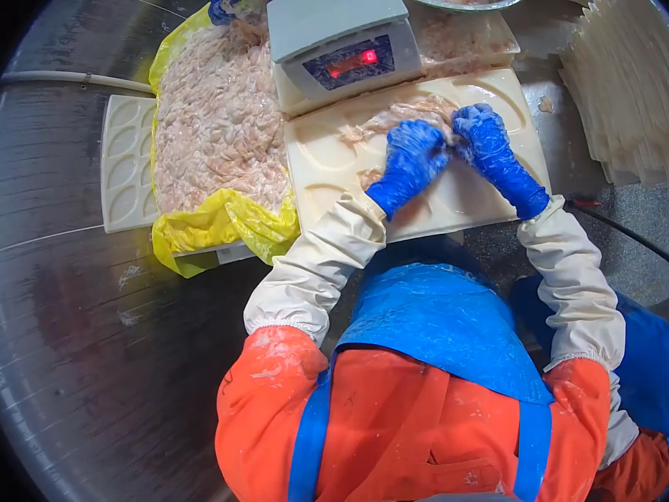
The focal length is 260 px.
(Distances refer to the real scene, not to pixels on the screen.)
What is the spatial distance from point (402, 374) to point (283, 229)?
39.5 cm

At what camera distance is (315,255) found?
1.196 ft

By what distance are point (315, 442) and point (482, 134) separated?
0.412 meters

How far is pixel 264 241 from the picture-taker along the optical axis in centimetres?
56.8

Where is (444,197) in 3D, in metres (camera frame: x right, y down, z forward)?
(0.192, -0.096, 0.415)

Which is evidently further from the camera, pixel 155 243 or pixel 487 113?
pixel 155 243

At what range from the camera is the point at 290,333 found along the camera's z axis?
0.293 m

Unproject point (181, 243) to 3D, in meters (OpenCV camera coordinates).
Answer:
(-0.481, -0.023, 0.702)

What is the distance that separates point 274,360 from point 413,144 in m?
0.339

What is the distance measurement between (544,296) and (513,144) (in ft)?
0.855

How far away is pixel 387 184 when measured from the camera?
0.362 metres

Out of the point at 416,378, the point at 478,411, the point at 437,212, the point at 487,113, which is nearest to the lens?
the point at 478,411

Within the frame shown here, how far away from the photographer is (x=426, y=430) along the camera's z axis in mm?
138

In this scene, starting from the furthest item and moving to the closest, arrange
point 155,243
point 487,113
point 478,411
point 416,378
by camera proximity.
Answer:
point 155,243, point 487,113, point 416,378, point 478,411

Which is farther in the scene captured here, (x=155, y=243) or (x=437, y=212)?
(x=155, y=243)

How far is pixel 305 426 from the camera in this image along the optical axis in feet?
0.613

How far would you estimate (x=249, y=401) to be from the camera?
192 millimetres

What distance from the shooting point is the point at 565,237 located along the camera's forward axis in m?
0.225

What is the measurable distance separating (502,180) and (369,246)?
214 mm

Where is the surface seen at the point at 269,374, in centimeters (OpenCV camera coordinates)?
(-6.6, 12.2, 22.9)

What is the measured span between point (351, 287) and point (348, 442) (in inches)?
22.35

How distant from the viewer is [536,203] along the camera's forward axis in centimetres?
25.4

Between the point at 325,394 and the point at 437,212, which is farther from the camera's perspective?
the point at 437,212
